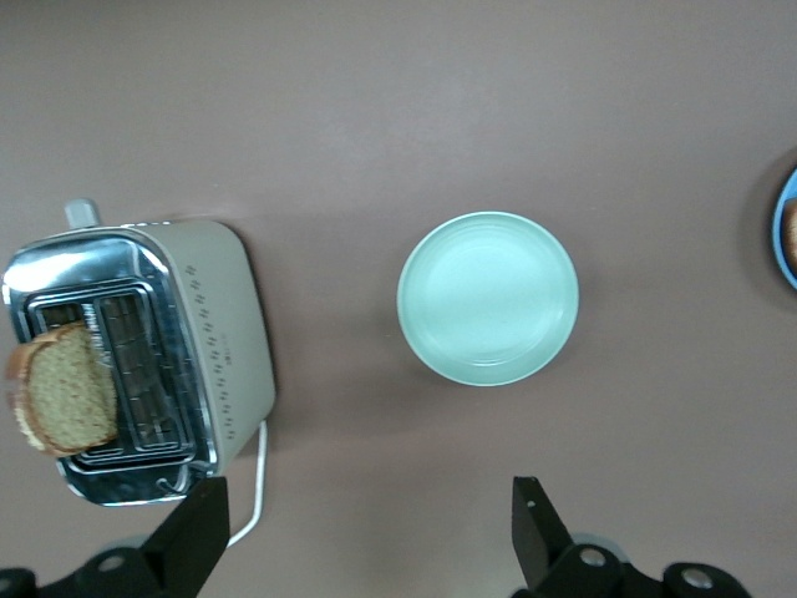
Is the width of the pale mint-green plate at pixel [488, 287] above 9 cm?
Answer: Yes
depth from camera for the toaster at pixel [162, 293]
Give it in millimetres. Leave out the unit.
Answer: 394
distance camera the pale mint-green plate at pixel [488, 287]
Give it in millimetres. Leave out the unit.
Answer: 553
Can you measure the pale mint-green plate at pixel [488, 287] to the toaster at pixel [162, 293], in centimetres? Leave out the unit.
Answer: 33.6
